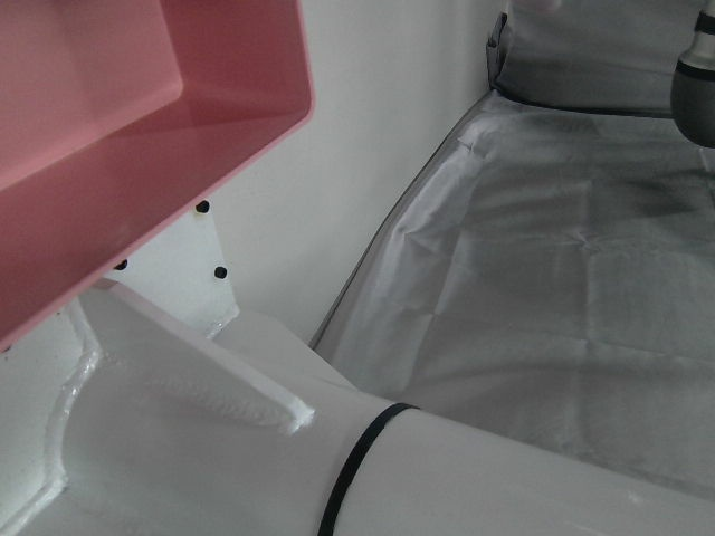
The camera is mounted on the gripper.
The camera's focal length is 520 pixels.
[request] Relative to the camera, is the surface at (668, 50) farther off than the surface at (441, 80)? (yes/no)
[reply] Yes
[request] What's the camera's distance to the surface at (342, 366) (millimeters)?
[reply] Roughly 611 mm from the viewpoint.
[request] what is distance of the surface at (511, 304) to the camera
Use millimeters.
[reply] Roughly 684 mm.
[request] depth of the surface at (336, 99)
Use millimeters.
[reply] That's 580 mm.
